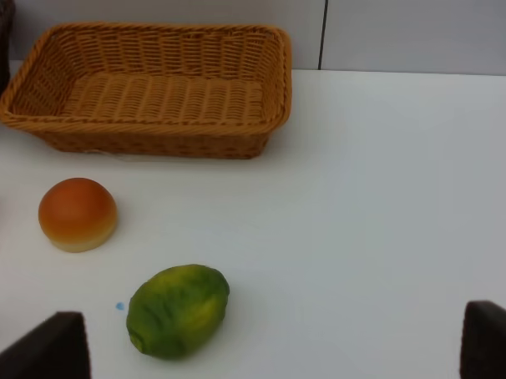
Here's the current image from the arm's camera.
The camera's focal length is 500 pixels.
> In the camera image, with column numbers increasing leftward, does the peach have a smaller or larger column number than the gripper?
larger
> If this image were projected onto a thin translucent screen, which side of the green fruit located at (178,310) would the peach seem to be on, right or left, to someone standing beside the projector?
left
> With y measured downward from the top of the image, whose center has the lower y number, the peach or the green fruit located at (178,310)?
the peach
